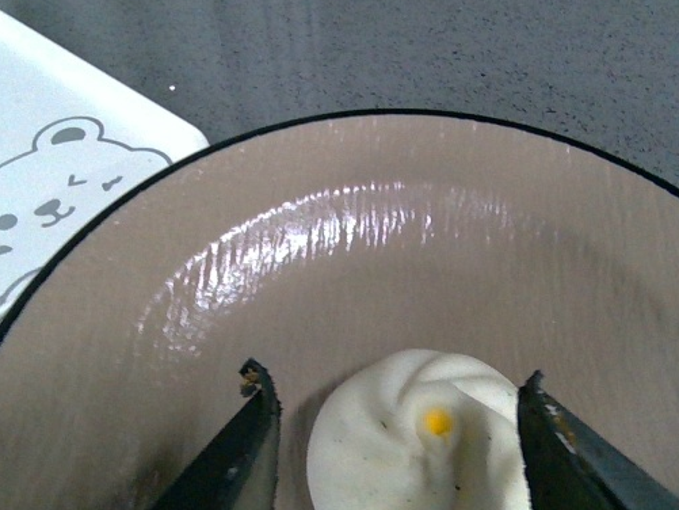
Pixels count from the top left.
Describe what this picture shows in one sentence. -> A gripper's two dark fingers are on either side of a white pleated bun on a brownish, black-rimmed plate, with a white item printed with cartoon bears beside it on a grey surface.
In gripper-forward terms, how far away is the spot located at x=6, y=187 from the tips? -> 172 mm
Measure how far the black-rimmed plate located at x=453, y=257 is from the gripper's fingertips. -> 93 mm
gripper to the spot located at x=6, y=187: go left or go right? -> Left
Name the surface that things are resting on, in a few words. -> A speckled dark grey surface.
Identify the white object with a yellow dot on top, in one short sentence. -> It is a pleated bun, possibly a toy one.
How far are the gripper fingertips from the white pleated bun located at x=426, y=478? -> 20 mm
